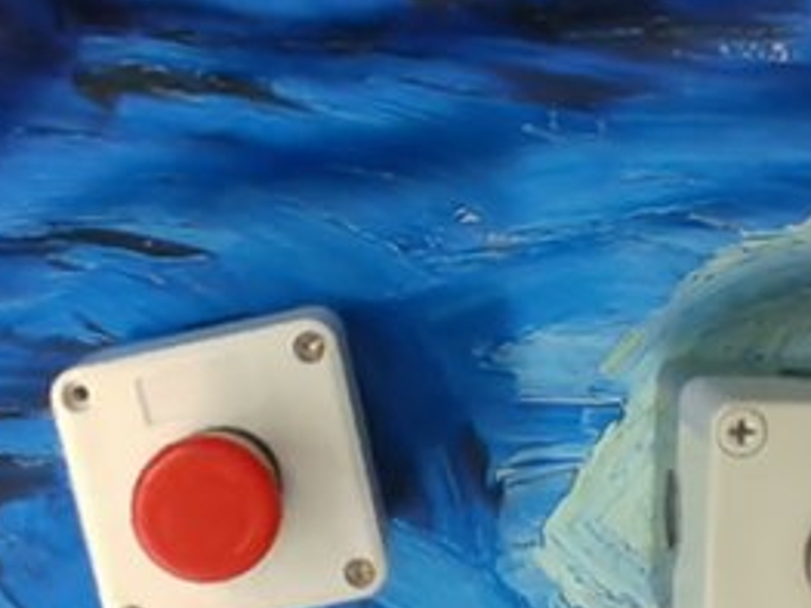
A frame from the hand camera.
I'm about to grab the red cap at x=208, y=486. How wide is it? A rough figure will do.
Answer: Around 3 cm across.
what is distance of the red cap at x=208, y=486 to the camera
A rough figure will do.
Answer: About 32 cm.
